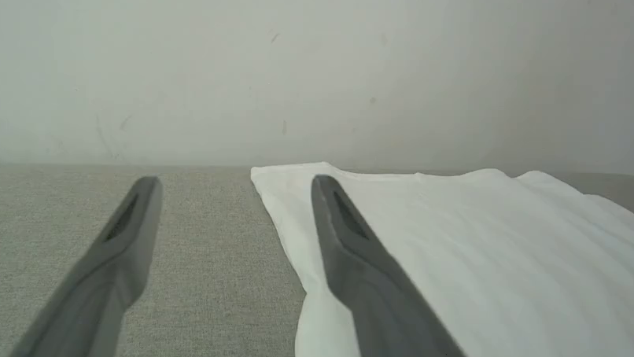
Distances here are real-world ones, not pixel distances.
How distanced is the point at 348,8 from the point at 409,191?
0.805ft

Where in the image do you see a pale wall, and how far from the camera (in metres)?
(252, 0), 0.453 metres

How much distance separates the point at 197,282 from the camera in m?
0.26

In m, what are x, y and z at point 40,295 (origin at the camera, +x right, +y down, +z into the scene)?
(-0.177, 0.077, 0.231)

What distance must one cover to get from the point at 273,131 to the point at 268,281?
325 millimetres

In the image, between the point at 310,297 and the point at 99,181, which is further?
the point at 99,181

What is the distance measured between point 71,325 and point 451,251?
316mm

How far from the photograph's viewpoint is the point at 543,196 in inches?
17.54

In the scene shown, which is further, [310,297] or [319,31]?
[319,31]

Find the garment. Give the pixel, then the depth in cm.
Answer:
(496, 284), 31.4 cm

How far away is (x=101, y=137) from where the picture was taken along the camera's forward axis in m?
0.51

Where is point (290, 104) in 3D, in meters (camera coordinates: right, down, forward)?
(-0.038, -0.106, 0.549)

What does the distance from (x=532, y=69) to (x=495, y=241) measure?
0.37 meters

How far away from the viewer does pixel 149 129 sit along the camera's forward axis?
1.704 ft

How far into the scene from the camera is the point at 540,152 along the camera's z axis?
70.9 centimetres

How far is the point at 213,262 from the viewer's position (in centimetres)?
28.3

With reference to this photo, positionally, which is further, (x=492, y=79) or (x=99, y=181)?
(x=492, y=79)

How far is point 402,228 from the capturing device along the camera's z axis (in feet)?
1.17

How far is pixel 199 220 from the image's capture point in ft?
1.06
